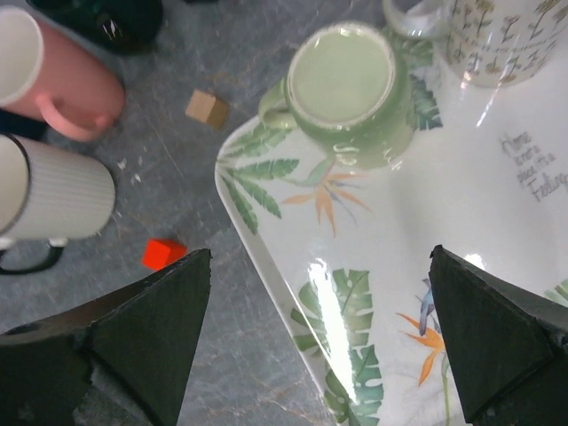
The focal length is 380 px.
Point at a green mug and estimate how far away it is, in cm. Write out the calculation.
Pixel: (340, 97)
Opposite edges: (321, 148), (379, 33)
Apparent span = √((379 - 321)² + (148 - 33)²) = 129 px
True span ≈ 8.1 cm
Depth = focal length × true span / apparent span = 380 × 8.1 / 129 = 23.9 cm
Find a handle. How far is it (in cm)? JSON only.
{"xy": [3, 243], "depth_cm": 31.7}
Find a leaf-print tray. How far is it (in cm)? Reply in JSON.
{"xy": [538, 181], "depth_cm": 29.1}
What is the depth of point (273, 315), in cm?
34.2
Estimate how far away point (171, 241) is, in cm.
37.0
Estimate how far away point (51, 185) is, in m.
0.319
